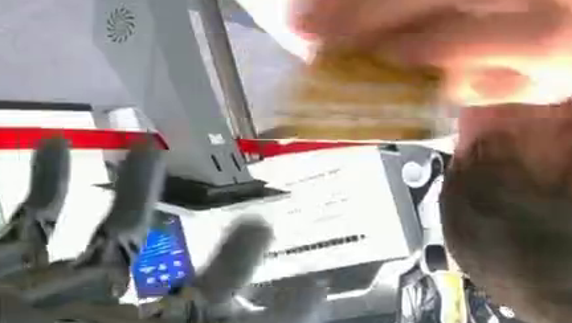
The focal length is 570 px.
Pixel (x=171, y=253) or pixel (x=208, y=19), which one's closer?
Pixel (x=208, y=19)

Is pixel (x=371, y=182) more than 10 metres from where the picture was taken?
Nope

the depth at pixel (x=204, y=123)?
Approx. 1.40 metres

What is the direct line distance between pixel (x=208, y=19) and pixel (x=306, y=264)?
Approx. 5.26 metres

